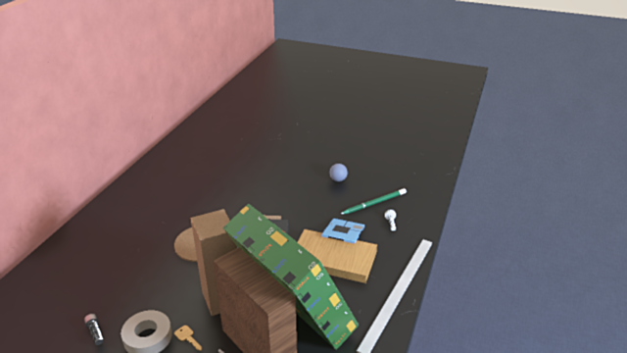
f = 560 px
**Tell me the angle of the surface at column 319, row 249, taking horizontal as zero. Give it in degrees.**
0°

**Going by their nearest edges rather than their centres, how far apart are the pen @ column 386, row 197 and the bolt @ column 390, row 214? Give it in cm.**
4 centimetres

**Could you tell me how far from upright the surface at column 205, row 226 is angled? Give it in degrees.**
90°

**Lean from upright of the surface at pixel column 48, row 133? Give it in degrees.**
0°

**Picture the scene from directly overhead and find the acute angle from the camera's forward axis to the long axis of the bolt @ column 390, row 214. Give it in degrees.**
1°

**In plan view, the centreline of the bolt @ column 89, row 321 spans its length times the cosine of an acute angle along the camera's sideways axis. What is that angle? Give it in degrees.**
58°

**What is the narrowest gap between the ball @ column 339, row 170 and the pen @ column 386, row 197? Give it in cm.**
8 centimetres

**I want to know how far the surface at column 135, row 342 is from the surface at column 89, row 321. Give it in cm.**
9 centimetres

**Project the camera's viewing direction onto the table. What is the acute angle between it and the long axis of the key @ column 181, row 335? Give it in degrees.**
45°

